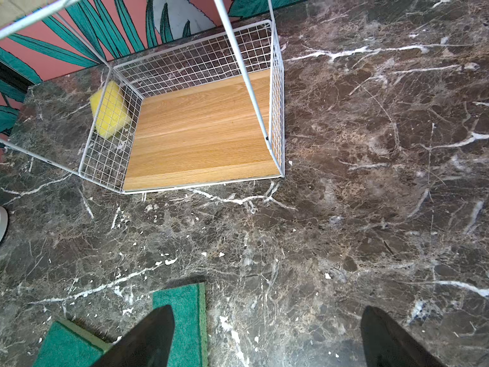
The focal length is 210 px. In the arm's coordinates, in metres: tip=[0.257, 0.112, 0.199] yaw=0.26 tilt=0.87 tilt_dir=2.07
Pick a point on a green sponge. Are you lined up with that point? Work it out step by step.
Green sponge: at (188, 357)
Where the gripper would land, going straight down: (308, 297)
Error right in the image ≈ -0.149 m
Error up in the image ≈ -0.065 m
Image right, in the arm's axes = (cos(yaw), sin(yaw)) = (cos(0.26), sin(0.26)) = (0.966, 0.257)
Image up, in the arm's axes = (-sin(yaw), cos(yaw)) = (-0.257, 0.966)
Move = error right × image right + error up × image up = -0.149 × (0.966, 0.257) + (-0.065) × (-0.257, 0.966) = (-0.127, -0.101) m
Goal = tip + move = (0.257, 0.112) + (-0.127, -0.101) = (0.130, 0.011) m
Distance to move = √((-0.127)² + (-0.101)²) = 0.162 m
Lined up (within 0.02 m)? 0.162 ≥ 0.02, so no
